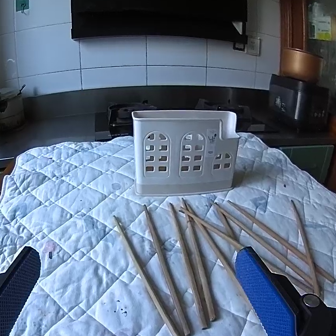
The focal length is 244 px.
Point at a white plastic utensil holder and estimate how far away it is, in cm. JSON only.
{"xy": [184, 158], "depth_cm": 41.2}
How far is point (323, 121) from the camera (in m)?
0.89
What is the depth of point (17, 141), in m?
0.82
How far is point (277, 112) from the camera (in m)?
1.01
